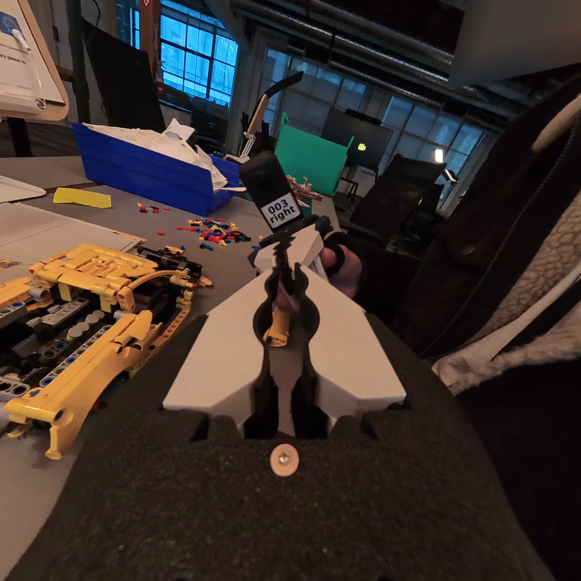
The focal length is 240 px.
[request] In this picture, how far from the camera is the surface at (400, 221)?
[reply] 1151 millimetres
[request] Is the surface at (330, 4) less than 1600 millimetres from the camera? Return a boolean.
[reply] false
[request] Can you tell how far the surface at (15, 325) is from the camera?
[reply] 179 millimetres
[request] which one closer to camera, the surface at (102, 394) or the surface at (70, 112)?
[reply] the surface at (102, 394)
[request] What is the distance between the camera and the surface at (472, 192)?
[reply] 306 millimetres
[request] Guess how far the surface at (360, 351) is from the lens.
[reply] 80 millimetres
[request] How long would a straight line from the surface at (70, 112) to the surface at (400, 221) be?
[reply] 5128 millimetres
